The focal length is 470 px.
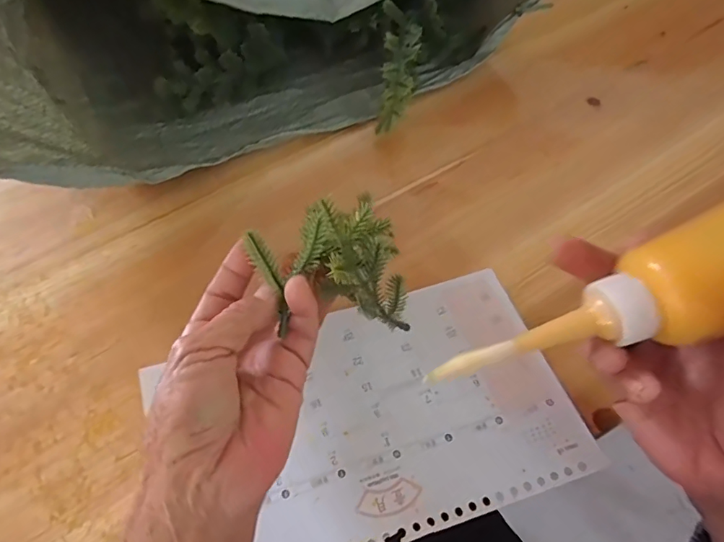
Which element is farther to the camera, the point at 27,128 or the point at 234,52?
the point at 234,52

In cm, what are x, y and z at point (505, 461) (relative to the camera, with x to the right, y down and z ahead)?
(8.2, 11.0, 28.0)

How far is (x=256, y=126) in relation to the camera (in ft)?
1.321

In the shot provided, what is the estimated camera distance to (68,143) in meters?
0.354

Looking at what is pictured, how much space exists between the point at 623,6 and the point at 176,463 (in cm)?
58.2

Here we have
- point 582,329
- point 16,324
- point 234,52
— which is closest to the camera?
point 582,329

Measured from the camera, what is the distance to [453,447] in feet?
0.925

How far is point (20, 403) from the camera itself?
11.17 inches

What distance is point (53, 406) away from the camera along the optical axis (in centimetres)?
28.4

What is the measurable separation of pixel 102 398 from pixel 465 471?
0.225 meters

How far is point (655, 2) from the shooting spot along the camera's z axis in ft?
1.597

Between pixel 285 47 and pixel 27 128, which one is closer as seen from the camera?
pixel 27 128

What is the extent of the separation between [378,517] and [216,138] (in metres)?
0.310

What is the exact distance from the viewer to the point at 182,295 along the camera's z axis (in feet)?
1.089

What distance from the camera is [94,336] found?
1.010 ft

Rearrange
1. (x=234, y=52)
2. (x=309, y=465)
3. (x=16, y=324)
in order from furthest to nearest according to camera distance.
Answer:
1. (x=234, y=52)
2. (x=16, y=324)
3. (x=309, y=465)

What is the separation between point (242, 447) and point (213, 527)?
32 millimetres

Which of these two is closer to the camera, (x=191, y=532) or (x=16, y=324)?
(x=191, y=532)

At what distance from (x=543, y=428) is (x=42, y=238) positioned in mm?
373

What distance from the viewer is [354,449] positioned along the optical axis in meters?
0.275

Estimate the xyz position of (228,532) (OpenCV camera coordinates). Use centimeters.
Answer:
(-5.5, 10.7, 19.0)

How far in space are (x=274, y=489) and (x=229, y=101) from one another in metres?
0.312

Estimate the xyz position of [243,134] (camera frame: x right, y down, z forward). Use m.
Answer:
(-0.101, -0.116, 0.394)
